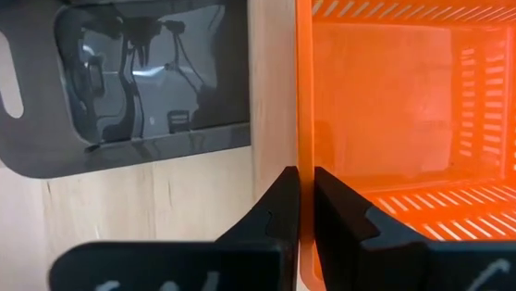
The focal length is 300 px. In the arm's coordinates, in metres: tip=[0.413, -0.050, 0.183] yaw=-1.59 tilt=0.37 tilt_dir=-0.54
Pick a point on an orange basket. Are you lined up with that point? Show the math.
Orange basket: at (420, 96)
Where the gripper would land: (252, 136)
Error right in the image ~ 0.112 m
Error up in the image ~ 0.036 m
Image right, in the arm's axes = (cos(yaw), sin(yaw)) = (cos(-1.59), sin(-1.59)) = (-0.019, -1.000)
Image up, in the arm's axes = (-sin(yaw), cos(yaw)) = (1.000, -0.019)
Move = error right * image right + error up * image up = 0.112 * (-0.019, -1.000) + 0.036 * (1.000, -0.019) = (0.034, -0.113) m
New position = tip + move = (0.413, -0.050) + (0.034, -0.113) = (0.447, -0.163) m
Distance to move = sqrt(0.034**2 + (-0.113)**2) = 0.118 m
Lined up (within 0.02 m)? 0.118 >= 0.02, so no
